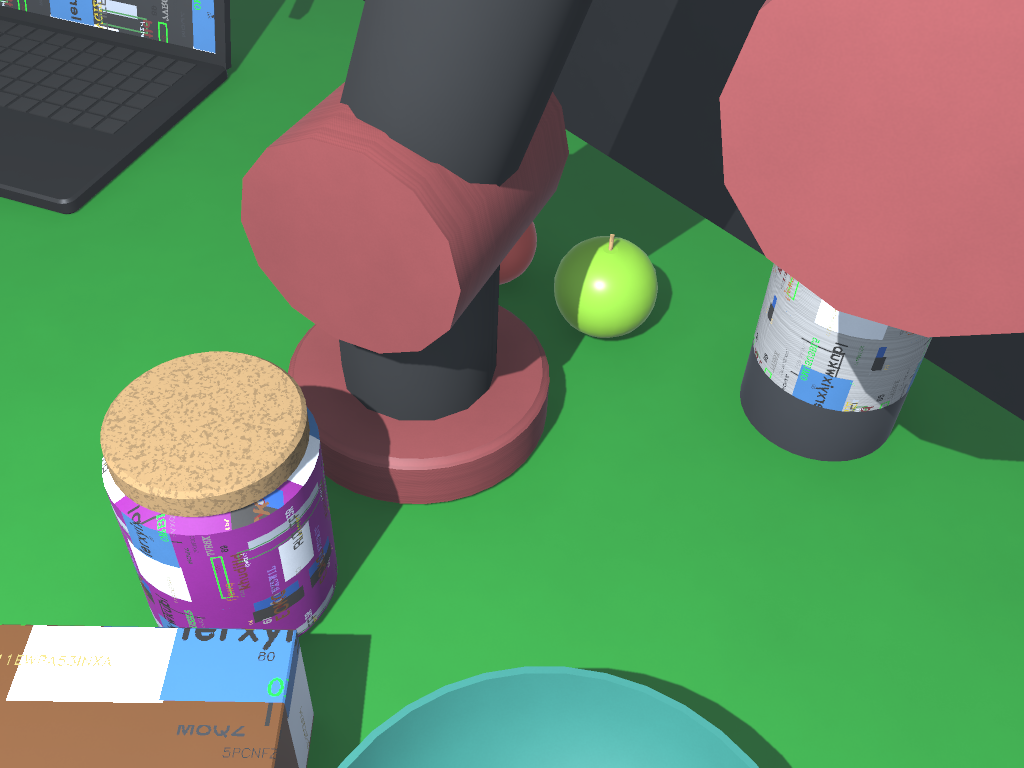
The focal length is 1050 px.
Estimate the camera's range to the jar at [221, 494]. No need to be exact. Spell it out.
Sixteen inches.

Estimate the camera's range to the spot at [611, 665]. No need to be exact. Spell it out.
Nineteen inches.

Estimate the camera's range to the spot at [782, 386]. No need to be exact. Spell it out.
Twenty-two inches.

